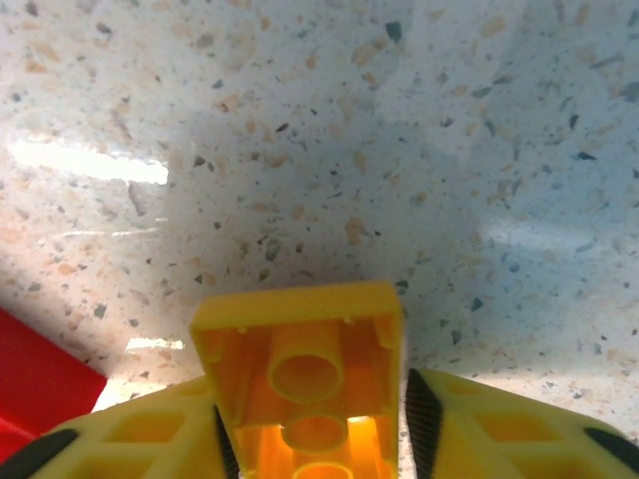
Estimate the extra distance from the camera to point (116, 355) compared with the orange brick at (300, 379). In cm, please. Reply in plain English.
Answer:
2.4 centimeters behind.
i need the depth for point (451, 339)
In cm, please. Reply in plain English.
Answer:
9.2 centimeters or so.
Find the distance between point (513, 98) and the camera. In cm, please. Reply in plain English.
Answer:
I'd say 6.4 centimeters.
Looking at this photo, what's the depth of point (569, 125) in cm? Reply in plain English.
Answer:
6.7 centimeters or so.
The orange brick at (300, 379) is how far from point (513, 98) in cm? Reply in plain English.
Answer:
5.9 centimeters
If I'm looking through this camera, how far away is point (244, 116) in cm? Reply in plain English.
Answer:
I'd say 6.4 centimeters.
